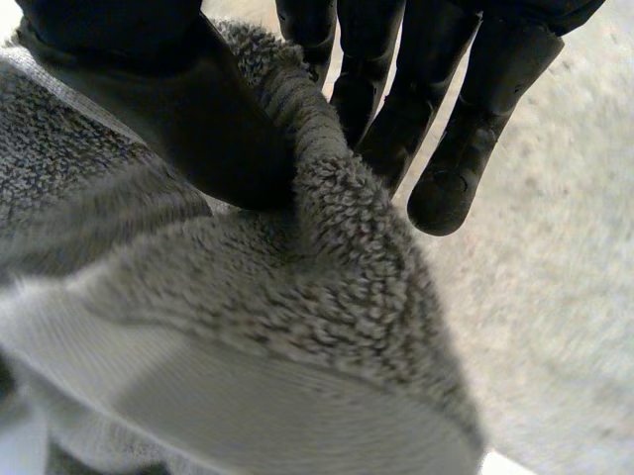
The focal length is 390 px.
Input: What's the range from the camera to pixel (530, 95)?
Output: 57.4 centimetres.
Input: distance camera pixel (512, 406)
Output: 58.3 centimetres.
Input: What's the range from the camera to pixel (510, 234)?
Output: 58.7 centimetres.
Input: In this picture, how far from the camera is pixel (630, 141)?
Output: 52.0 centimetres.
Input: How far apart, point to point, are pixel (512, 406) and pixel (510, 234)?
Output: 26.0 centimetres.
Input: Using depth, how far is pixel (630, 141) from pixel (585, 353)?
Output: 29.8 centimetres.
